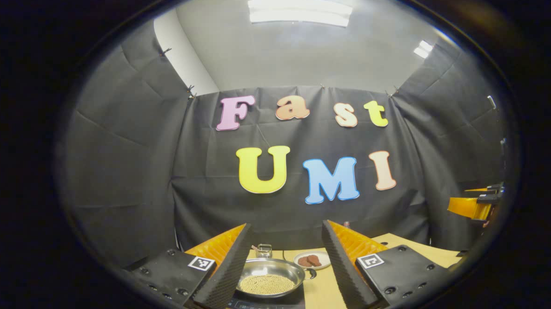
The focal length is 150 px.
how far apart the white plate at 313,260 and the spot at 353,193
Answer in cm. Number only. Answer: 55.3
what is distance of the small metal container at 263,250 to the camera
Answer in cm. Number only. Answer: 66.0
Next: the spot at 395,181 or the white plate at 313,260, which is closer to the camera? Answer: white plate at 313,260
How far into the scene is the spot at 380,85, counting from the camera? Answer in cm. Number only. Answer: 195.3
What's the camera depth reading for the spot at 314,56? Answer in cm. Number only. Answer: 175.3
